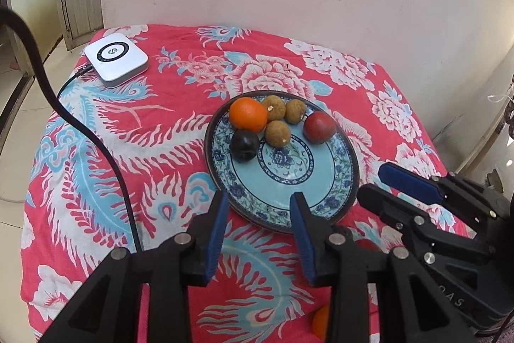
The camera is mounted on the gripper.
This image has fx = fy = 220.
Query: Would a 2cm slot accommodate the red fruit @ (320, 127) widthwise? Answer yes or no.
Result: No
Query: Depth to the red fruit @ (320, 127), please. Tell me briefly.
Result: The red fruit @ (320, 127) has a depth from the camera of 20.1cm.
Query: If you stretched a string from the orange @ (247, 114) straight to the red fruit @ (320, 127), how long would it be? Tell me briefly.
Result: Taking depth into account, the orange @ (247, 114) and the red fruit @ (320, 127) are 7.2cm apart.
